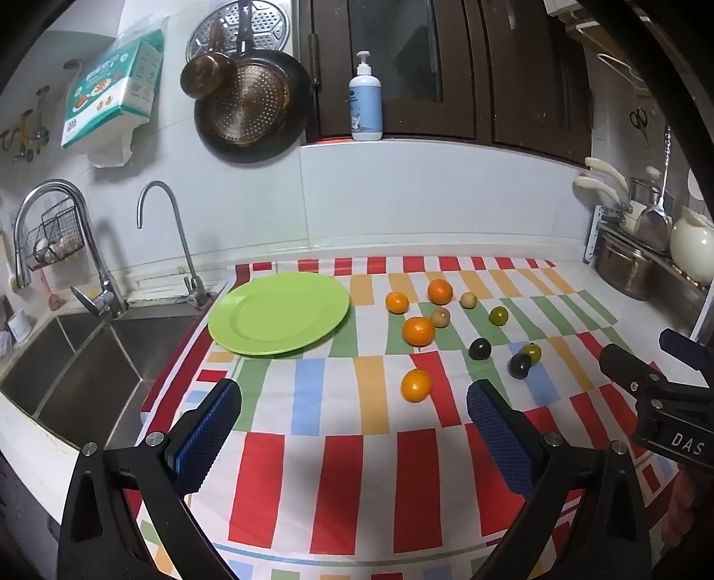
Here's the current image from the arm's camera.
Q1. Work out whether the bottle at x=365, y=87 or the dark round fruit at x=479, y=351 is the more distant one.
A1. the bottle

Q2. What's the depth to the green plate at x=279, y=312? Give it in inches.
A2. about 16.4 inches

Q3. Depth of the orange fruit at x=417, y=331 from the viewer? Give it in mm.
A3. about 324 millimetres

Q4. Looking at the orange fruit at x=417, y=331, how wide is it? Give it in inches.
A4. about 1.6 inches

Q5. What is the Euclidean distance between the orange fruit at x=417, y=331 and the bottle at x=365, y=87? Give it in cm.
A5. about 42.6 centimetres

